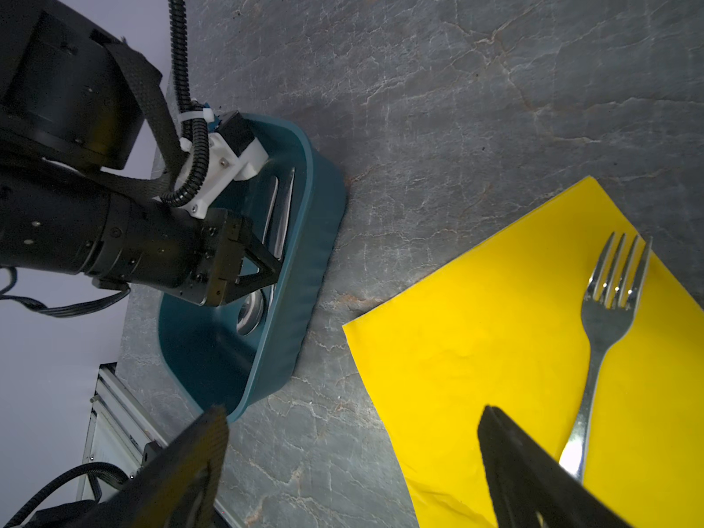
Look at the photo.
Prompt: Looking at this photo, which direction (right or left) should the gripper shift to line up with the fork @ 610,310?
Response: right

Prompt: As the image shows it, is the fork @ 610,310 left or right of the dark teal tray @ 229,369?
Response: right

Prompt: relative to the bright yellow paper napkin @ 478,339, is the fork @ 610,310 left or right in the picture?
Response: right

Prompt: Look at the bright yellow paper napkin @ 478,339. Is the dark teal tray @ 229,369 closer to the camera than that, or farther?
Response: farther

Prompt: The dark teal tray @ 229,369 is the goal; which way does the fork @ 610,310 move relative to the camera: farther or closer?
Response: farther

